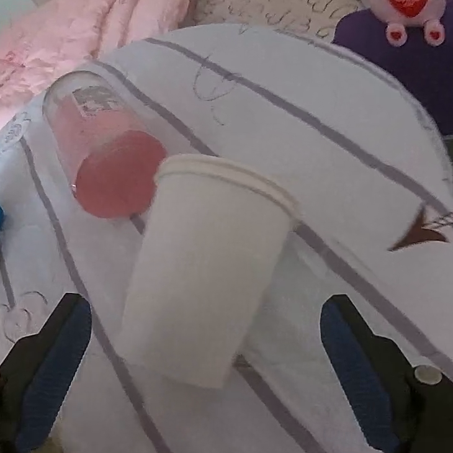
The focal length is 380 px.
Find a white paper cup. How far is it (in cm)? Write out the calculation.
Position in the image: (219, 226)
Edges: (141, 247), (264, 292)
Size in the image = sqrt((264 - 141)**2 + (292 - 247)**2) = 131 px
Actual size ~ 5.9 cm
Distance = focal length * actual size / size in the image = 380 * 5.9 / 131 = 17.1 cm
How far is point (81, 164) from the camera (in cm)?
22.1
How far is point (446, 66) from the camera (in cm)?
42.7
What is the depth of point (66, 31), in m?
1.075
